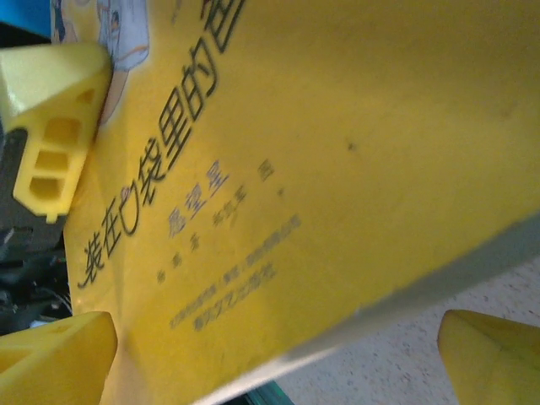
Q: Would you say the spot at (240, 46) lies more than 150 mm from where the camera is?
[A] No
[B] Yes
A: A
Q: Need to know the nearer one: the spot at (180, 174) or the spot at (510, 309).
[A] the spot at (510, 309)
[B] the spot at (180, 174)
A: B
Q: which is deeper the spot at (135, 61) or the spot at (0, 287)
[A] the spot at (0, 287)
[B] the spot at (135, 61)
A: A
